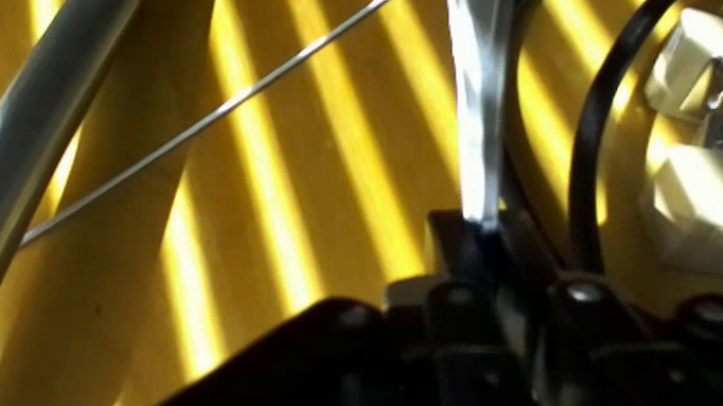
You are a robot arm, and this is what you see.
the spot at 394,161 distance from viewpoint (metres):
0.231
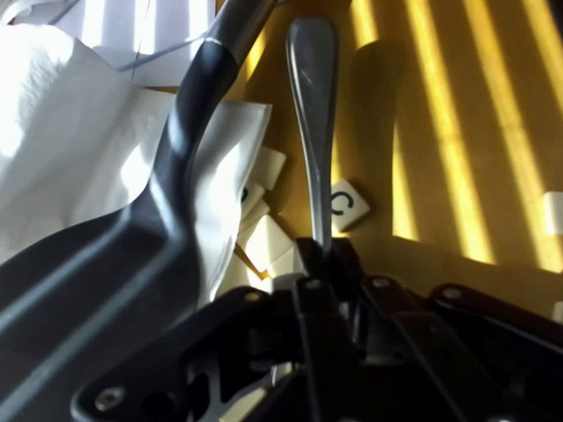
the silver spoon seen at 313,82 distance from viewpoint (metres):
0.153
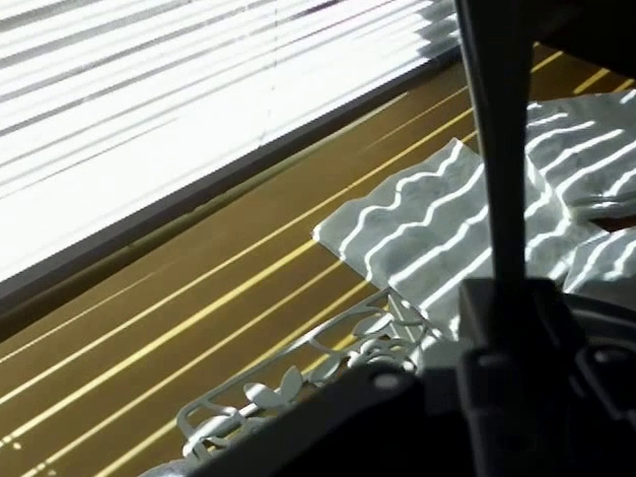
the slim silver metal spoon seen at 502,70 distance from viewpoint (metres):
0.140
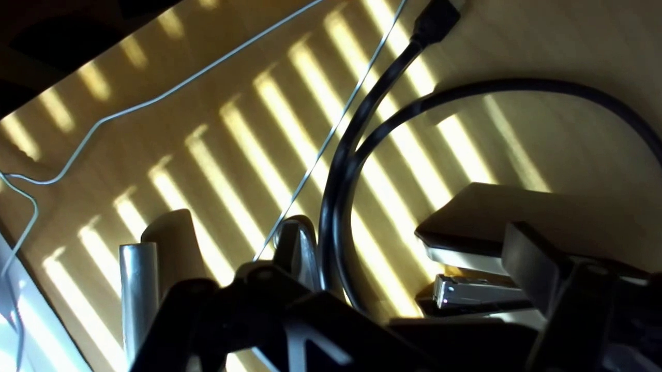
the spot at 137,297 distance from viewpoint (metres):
0.216
